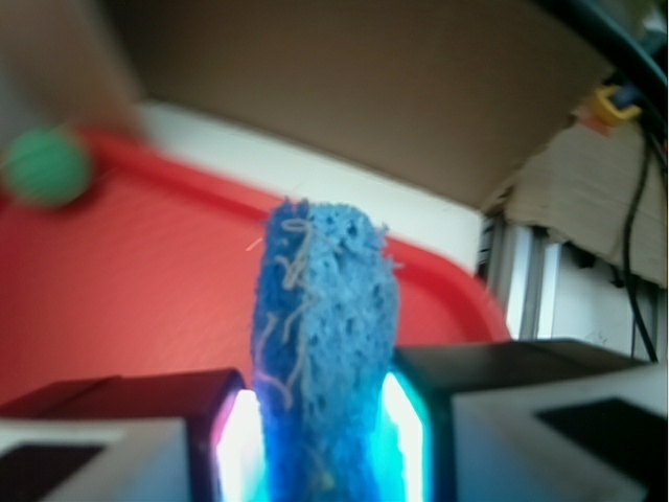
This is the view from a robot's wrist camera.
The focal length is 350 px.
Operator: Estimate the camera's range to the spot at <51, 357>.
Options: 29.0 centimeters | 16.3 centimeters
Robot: 16.3 centimeters
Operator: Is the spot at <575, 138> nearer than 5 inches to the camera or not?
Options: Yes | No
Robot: No
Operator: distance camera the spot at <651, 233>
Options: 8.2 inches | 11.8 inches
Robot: 8.2 inches
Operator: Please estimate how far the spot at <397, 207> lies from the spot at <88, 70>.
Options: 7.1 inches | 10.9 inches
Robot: 7.1 inches
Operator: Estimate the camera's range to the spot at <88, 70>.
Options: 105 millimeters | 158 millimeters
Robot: 158 millimeters
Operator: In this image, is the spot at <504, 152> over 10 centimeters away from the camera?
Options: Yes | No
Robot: Yes
